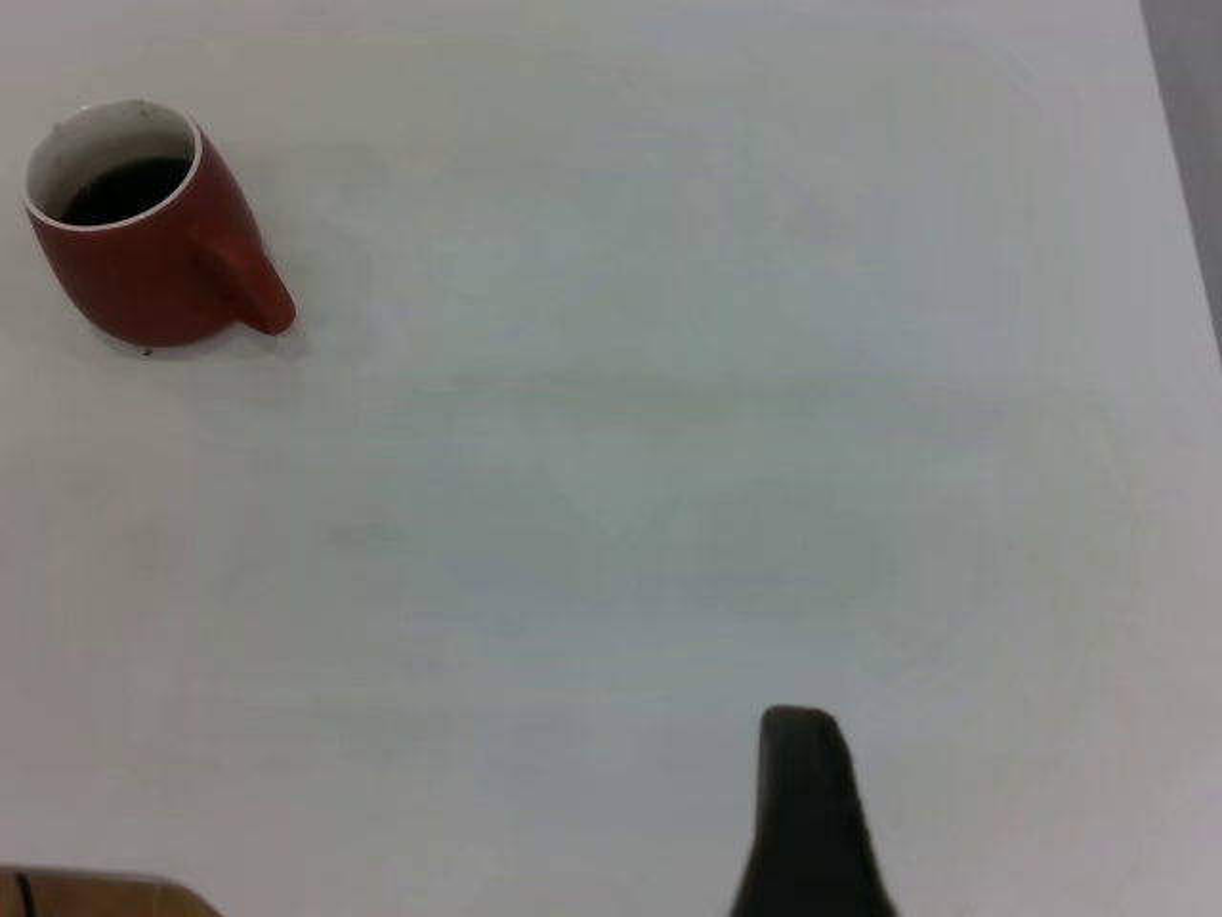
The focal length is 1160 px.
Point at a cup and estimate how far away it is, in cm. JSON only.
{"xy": [167, 266], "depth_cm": 53.5}
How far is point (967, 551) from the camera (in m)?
0.52
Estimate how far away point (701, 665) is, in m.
0.50
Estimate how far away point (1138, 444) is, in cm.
55.0
